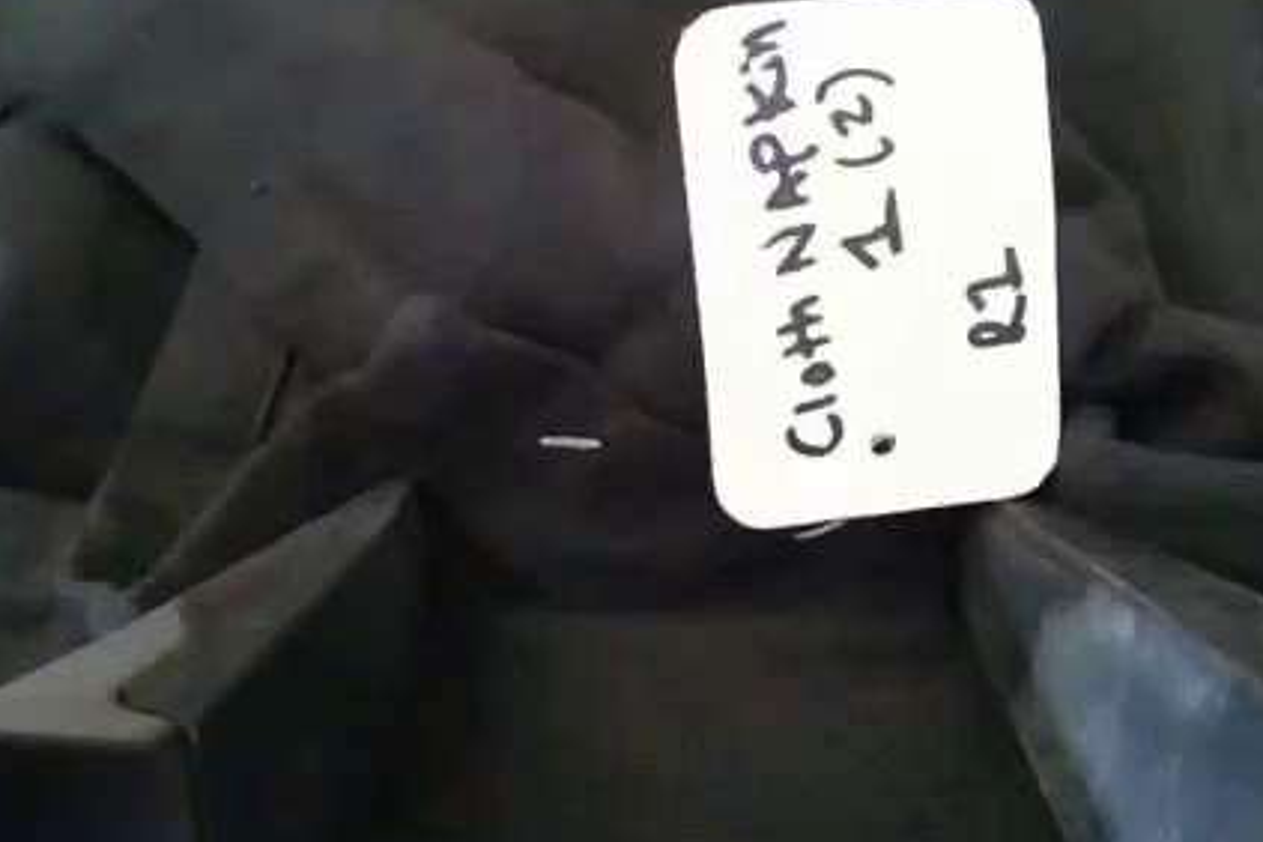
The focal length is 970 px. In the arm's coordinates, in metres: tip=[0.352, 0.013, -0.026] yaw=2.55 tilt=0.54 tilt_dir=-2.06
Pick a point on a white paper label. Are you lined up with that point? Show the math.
White paper label: pixel (867, 258)
Going straight down, the gripper lands at: (705, 532)
Error right in the image ~ 0.013 m
Error up in the image ~ 0.023 m
Image right, in the arm's axes = (cos(yaw), sin(yaw)) = (cos(2.55), sin(2.55)) = (-0.830, 0.558)
Image up, in the arm's axes = (-sin(yaw), cos(yaw)) = (-0.558, -0.830)
Move = error right * image right + error up * image up = 0.013 * (-0.830, 0.558) + 0.023 * (-0.558, -0.830) = (-0.024, -0.012) m
Goal = tip + move = (0.352, 0.013) + (-0.024, -0.012) = (0.328, 0.001) m
Distance to move = sqrt((-0.024)**2 + (-0.012)**2) = 0.027 m
Lined up (within 0.02 m)? 0.027 >= 0.02, so no
